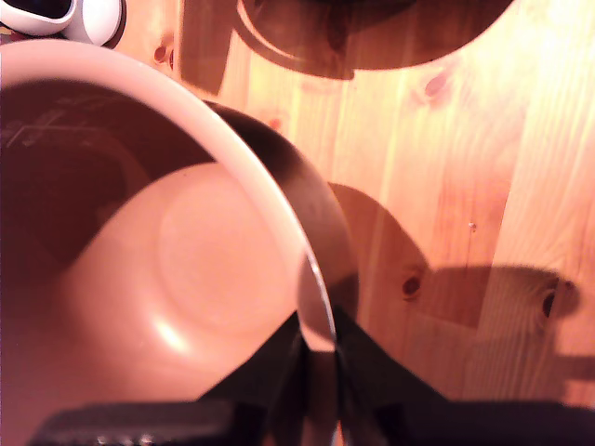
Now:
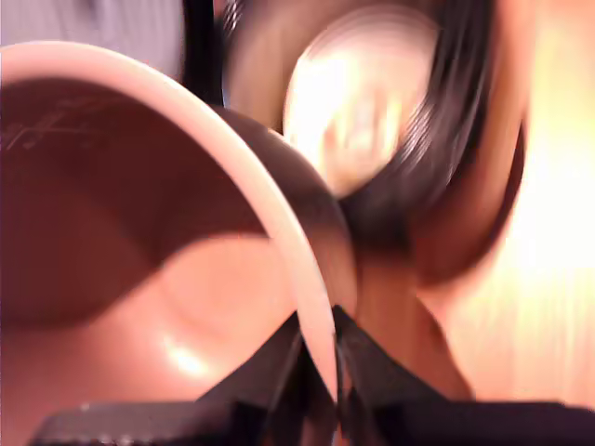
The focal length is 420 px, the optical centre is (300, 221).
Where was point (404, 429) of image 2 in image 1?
on the gripper
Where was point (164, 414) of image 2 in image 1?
on the gripper
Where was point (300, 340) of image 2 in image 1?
on the gripper
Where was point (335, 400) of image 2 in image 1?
moved
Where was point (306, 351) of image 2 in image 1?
moved
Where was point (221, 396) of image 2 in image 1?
on the gripper
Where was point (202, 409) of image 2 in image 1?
on the gripper
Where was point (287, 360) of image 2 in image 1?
on the gripper
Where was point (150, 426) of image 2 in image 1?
on the gripper
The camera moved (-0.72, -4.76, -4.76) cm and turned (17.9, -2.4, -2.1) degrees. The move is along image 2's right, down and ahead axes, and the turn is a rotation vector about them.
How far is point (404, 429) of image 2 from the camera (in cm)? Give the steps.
Match in image 1: it moves with the camera, so can't triangulate
Depth ~ 5.5 cm
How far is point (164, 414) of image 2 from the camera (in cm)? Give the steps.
Match in image 1: it moves with the camera, so can't triangulate
Depth ~ 5.7 cm
